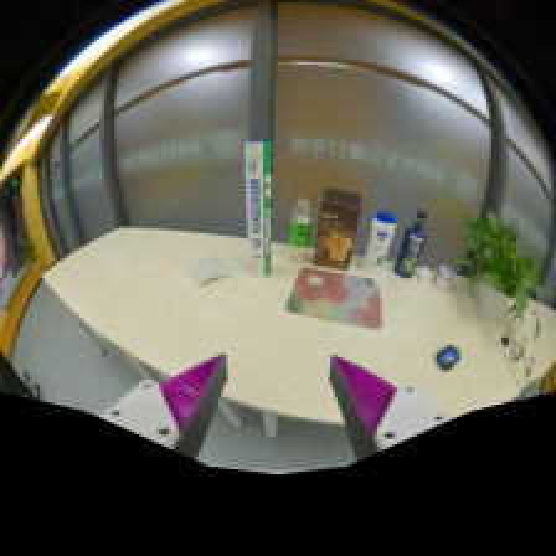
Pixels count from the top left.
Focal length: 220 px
Prompt: Which way should the white bottle at (x=383, y=239) slide to get farther from the centre of the photo, right or left? Answer in JSON.
Response: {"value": "right"}

Prompt: If the robot turns its camera a little to the right, does the dark bottle at (x=413, y=244) move toward the middle of the view? Answer in JSON.
Response: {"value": "yes"}

